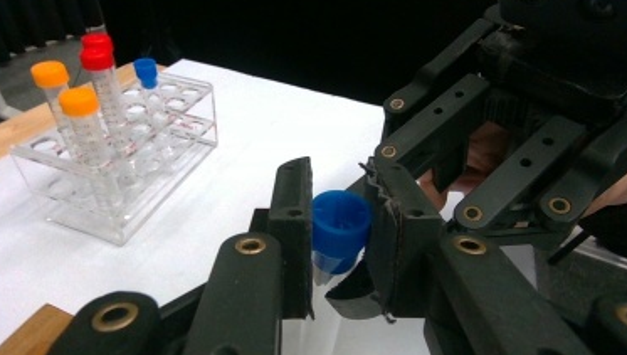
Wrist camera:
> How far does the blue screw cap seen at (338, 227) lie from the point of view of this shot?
Maybe 97mm.
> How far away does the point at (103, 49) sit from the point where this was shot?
Its depth is about 270mm.
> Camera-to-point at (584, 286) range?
1076mm.
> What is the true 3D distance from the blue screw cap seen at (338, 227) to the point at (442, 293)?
Around 34mm.
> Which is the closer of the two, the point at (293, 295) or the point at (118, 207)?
Pretty sure it's the point at (293, 295).
